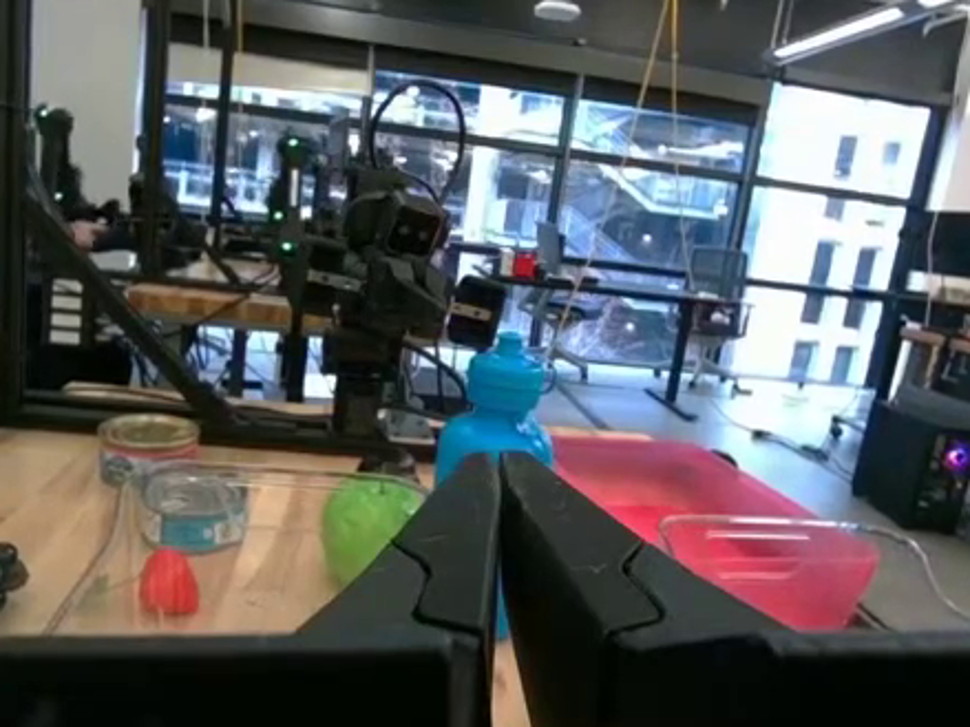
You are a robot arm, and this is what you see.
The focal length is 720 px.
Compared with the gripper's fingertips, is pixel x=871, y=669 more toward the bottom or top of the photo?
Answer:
Bottom
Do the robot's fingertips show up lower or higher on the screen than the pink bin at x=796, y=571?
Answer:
Higher
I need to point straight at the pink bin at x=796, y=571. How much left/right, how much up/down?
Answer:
Right by 22.1cm; down by 23.4cm
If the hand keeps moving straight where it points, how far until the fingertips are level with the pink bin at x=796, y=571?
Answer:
29.7cm
